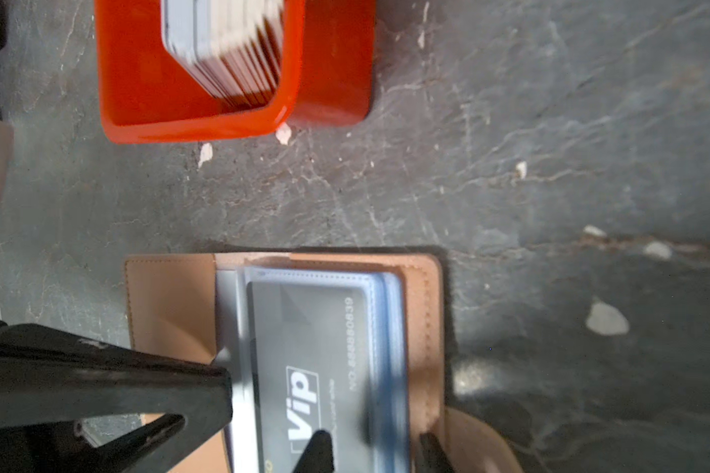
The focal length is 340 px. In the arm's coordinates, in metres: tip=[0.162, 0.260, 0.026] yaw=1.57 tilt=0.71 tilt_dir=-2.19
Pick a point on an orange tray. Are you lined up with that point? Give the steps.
Orange tray: at (157, 106)
Spot straight below the gripper: (382, 437)
Offset right in the picture ≈ -0.080 m
Offset up in the picture ≈ 0.097 m
Picture right, in the arm's axes = (cos(yaw), sin(yaw)) = (cos(1.57), sin(1.57)) = (0.001, 1.000)
Picture up, in the arm's axes = (-sin(yaw), cos(yaw)) = (-1.000, 0.001)
Move = offset right × picture right + offset up × picture up = -0.080 × (0.001, 1.000) + 0.097 × (-1.000, 0.001) = (-0.097, -0.080) m
Goal = tip + move = (0.162, 0.260) + (-0.097, -0.080) = (0.065, 0.180) m
Distance to move = √((-0.097)² + (-0.080)²) = 0.126 m
Lined up (within 0.02 m)? 0.126 ≥ 0.02, so no
